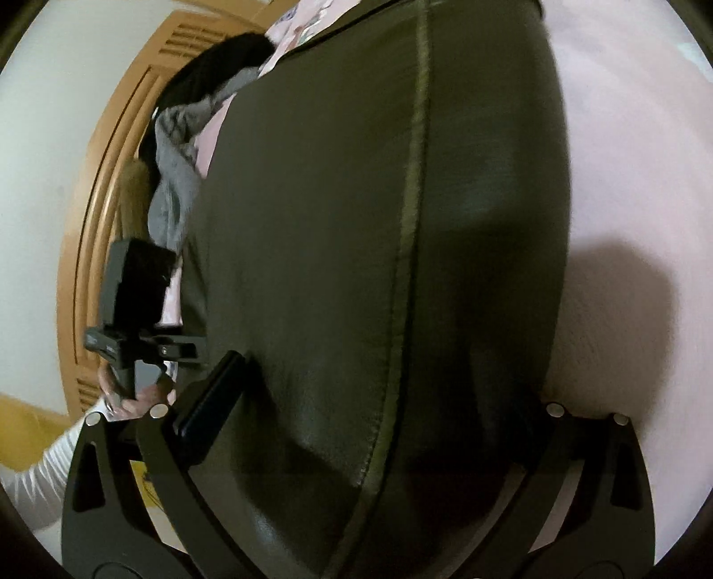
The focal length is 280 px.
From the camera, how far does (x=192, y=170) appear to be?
466 millimetres

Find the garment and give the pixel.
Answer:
(357, 245)

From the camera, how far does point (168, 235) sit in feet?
1.598

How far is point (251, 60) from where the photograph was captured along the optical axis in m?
0.537

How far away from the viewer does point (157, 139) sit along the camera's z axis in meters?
0.436

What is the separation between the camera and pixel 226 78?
0.535 m

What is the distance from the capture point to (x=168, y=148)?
45.2cm

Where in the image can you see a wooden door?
(111,177)
